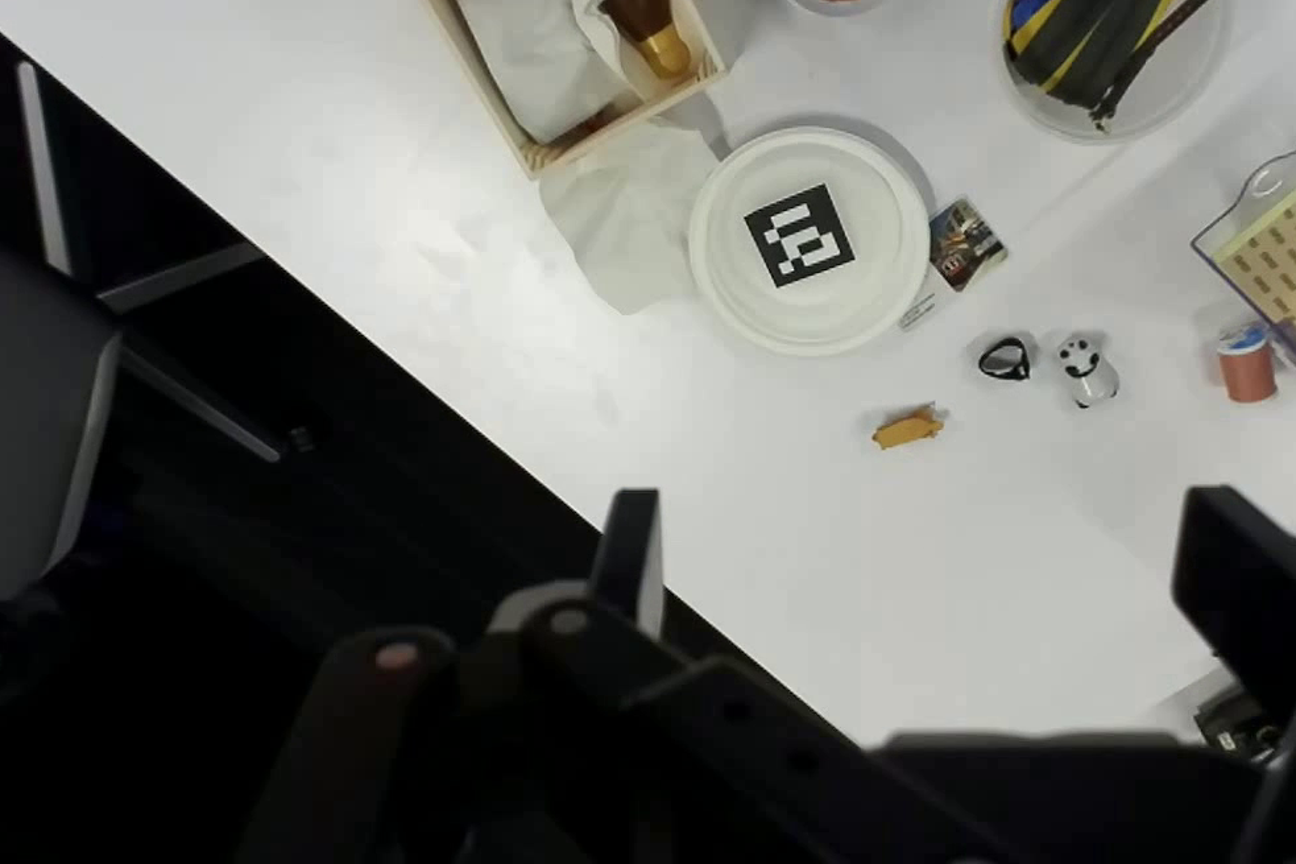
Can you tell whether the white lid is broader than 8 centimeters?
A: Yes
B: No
A: Yes
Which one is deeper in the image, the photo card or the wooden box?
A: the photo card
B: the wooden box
A: the photo card
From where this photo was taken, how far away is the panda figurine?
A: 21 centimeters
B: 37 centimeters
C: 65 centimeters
C: 65 centimeters
